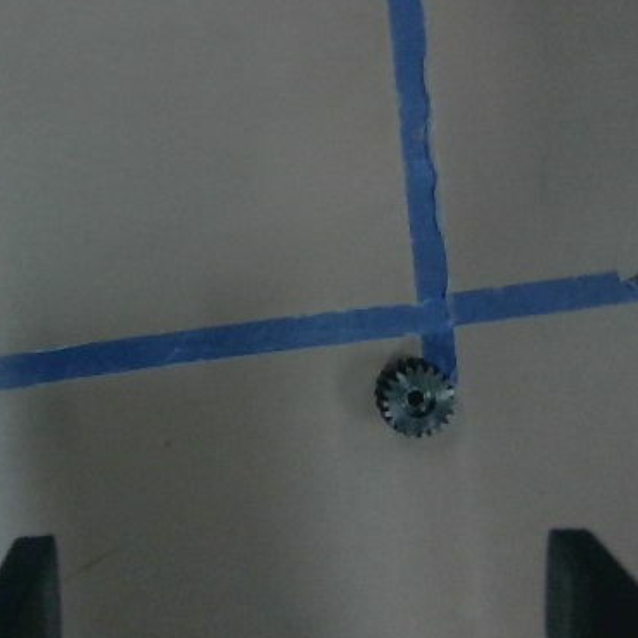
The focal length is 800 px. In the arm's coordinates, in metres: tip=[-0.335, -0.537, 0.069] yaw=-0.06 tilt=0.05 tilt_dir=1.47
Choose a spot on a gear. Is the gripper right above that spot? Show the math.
Gear: at (412, 388)
Where the gripper would land: (277, 435)
Gap right in the image ~ 0.039 m
Gap up in the image ~ 0.015 m
Image right, in the arm's axes = (cos(yaw), sin(yaw)) = (cos(-0.06), sin(-0.06)) = (0.998, -0.060)
Image up, in the arm's axes = (-sin(yaw), cos(yaw)) = (0.060, 0.998)
Move = gap right * image right + gap up * image up = 0.039 * (0.998, -0.060) + 0.015 * (0.060, 0.998) = (0.040, 0.013) m
New position = tip + move = (-0.335, -0.537) + (0.040, 0.013) = (-0.295, -0.524) m
Distance to move = sqrt(0.040**2 + 0.013**2) = 0.042 m
Lined up (within 0.02 m)? 0.042 >= 0.02, so no
